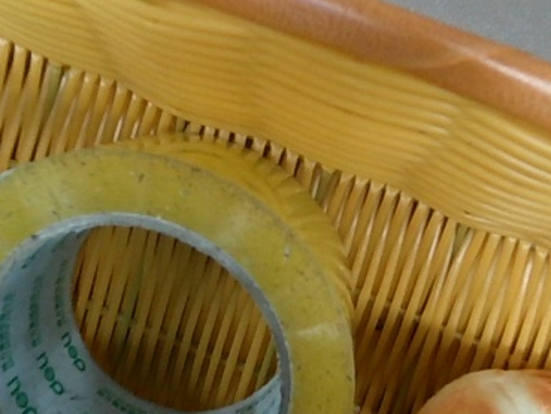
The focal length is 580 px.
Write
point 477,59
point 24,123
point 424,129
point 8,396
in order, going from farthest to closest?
point 24,123 → point 8,396 → point 424,129 → point 477,59

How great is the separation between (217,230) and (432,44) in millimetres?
61

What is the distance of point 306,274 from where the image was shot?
12.9 cm

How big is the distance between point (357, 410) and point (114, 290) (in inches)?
3.44

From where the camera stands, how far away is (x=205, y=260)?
0.18 meters

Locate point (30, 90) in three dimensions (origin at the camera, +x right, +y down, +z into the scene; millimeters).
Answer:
(-73, -35, 176)

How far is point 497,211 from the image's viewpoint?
14.5cm

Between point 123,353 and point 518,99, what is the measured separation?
0.485 feet

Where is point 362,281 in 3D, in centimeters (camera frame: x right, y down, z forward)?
(2.6, 2.3, 17.4)

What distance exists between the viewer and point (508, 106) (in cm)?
9.9

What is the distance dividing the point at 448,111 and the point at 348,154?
4.3 centimetres

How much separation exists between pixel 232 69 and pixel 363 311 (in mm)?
85

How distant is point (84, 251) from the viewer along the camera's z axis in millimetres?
188

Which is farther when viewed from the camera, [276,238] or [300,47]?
[276,238]

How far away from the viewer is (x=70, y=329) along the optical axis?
188 mm

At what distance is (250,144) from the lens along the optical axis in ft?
0.56

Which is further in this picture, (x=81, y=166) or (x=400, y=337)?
(x=400, y=337)

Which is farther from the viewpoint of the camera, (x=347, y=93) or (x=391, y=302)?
(x=391, y=302)

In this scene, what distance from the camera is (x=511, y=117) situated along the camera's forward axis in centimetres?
10.3

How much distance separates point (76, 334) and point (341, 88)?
0.13m

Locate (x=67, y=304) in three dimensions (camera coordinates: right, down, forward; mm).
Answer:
(-67, 32, 189)

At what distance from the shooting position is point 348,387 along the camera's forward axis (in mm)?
136

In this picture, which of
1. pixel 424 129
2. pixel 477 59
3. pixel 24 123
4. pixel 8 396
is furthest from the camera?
pixel 24 123
